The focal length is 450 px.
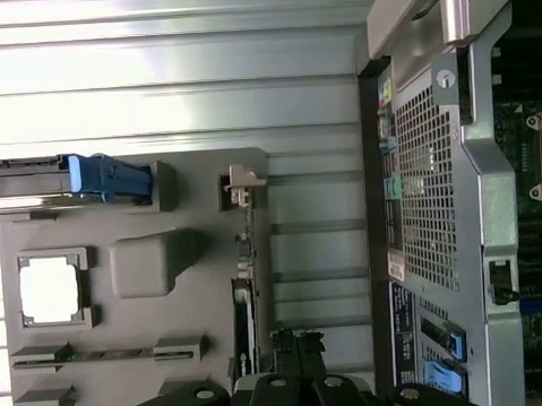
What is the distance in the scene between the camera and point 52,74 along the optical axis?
0.36 meters

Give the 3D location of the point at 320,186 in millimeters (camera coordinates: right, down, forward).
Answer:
(41, -14, 364)

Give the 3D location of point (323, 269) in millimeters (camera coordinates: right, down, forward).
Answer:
(43, 55, 364)

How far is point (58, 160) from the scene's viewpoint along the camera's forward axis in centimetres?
21.0

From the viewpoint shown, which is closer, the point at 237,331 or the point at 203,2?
the point at 237,331

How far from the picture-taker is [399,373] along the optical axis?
13.69 inches

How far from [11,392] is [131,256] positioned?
0.24m

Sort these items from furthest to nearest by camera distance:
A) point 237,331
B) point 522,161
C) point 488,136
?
point 522,161 > point 237,331 > point 488,136

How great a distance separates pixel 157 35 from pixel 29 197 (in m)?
0.20

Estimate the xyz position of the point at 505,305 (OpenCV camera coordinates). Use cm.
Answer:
(10.5, 4.6, 19.7)

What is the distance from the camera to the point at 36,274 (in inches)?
13.36

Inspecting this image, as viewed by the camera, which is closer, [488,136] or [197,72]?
[488,136]

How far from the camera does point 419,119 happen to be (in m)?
0.27

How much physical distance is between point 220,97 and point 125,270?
191 millimetres

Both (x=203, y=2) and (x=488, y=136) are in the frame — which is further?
(x=203, y=2)

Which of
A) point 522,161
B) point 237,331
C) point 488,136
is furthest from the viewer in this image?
point 522,161

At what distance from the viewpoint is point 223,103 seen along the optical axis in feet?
1.19

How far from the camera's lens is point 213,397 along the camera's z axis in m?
0.10

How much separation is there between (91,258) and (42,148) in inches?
3.91

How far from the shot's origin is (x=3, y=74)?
14.36 inches

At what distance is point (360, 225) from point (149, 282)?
0.20m

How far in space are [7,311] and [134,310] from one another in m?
0.10

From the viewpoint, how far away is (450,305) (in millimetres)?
234
